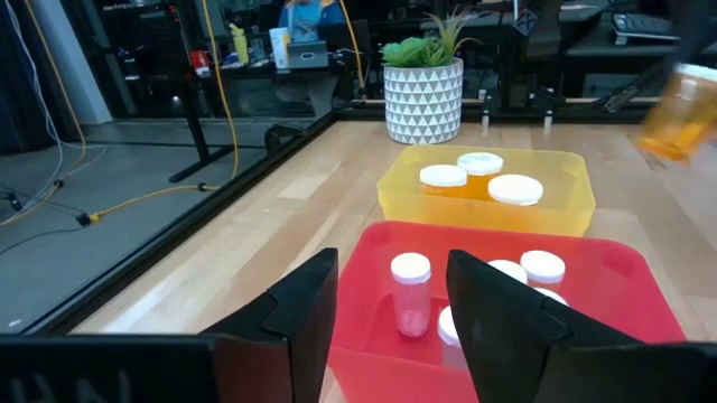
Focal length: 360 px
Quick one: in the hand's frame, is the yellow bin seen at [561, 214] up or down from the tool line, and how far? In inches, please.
Down 1.9 in.
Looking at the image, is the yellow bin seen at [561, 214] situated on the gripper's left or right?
Right.
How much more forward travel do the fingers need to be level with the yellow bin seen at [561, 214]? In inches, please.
6.6 in.
